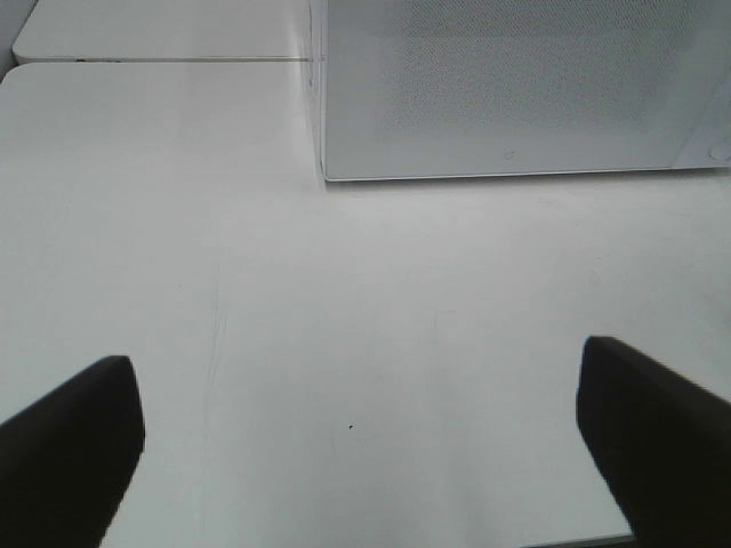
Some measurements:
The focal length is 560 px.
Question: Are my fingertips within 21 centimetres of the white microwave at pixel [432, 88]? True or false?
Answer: false

